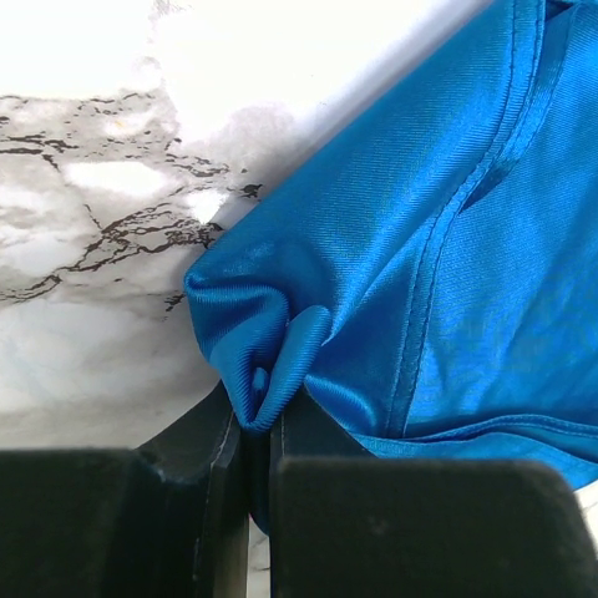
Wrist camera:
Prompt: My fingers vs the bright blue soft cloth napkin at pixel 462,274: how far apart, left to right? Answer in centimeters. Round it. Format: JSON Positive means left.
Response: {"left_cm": -7}

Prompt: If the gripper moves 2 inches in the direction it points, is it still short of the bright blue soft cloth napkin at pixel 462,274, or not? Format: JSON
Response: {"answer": false}

